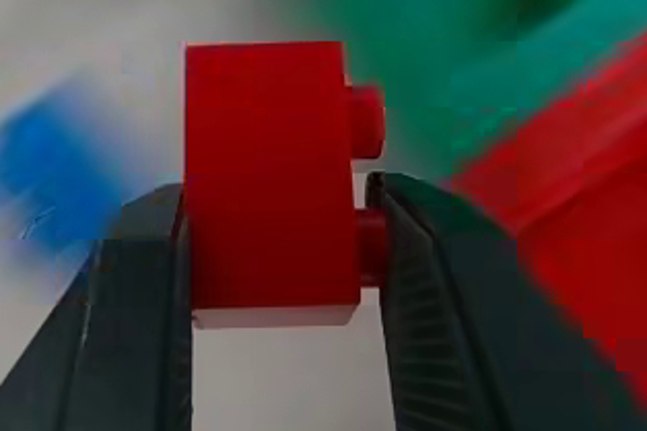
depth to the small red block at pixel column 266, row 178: 9 centimetres
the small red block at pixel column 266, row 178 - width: 2 centimetres
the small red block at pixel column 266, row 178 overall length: 3 centimetres
